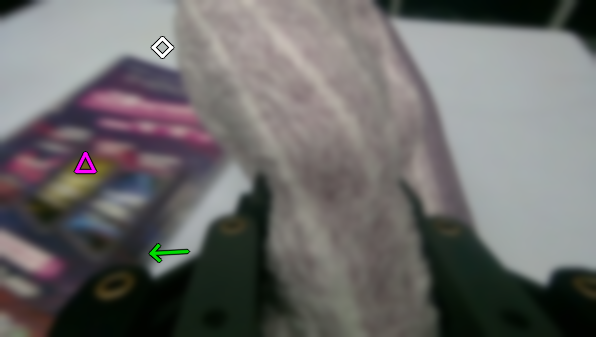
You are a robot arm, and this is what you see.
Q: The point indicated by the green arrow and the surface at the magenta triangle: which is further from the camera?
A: I think the surface at the magenta triangle.
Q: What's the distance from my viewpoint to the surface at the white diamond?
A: Its depth is about 380 millimeters.
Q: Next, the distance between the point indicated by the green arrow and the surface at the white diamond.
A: It comes to 293 millimeters.
